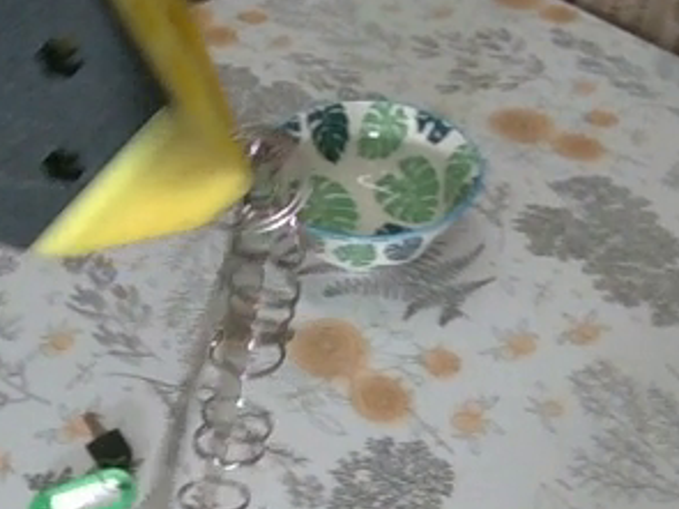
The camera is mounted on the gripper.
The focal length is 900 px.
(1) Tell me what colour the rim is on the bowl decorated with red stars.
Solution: The bowl is decorated with green leaves, not red stars, and its rim is blue.
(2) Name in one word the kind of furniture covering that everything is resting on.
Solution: Tablecloth
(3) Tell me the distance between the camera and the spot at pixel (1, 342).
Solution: 458 mm
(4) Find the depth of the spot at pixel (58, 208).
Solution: 137 mm
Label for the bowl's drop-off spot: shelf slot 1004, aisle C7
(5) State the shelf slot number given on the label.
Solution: Shelf slot 1004
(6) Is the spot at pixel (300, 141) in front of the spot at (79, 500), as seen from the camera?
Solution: No
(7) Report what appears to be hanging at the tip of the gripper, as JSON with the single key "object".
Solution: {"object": "chain of metal rings"}
